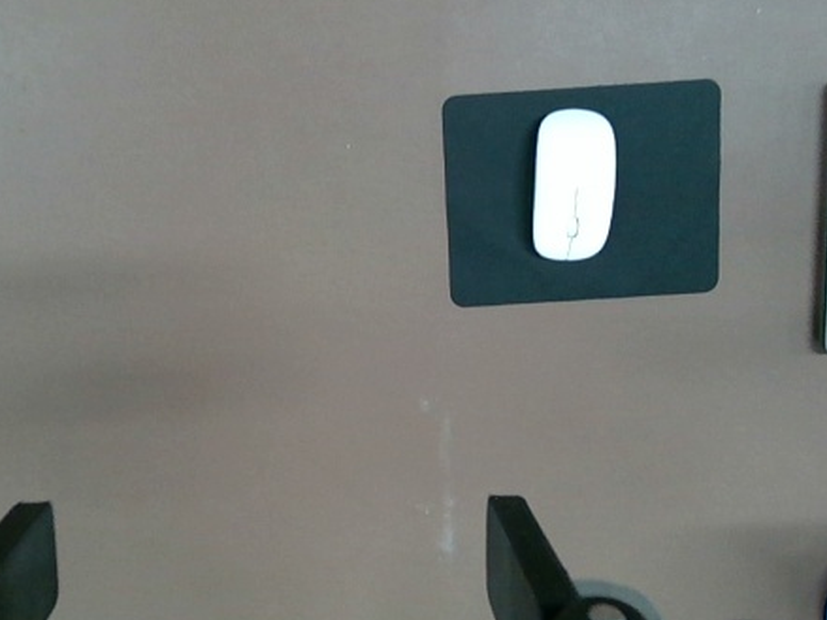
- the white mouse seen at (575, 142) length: 11.2 cm
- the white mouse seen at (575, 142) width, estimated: 5.9 cm
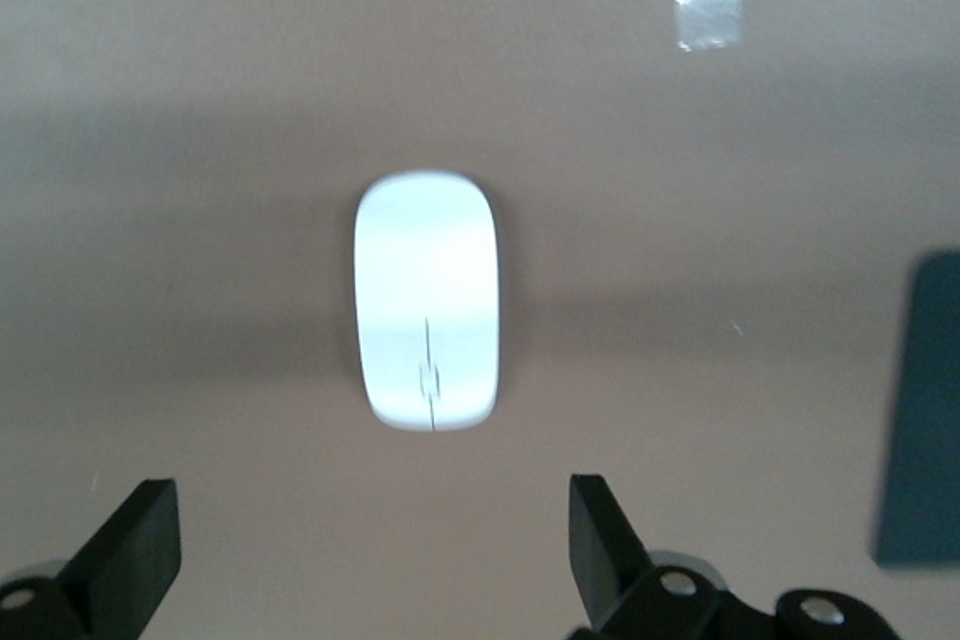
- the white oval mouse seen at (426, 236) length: 11.5 cm
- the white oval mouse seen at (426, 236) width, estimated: 5.9 cm
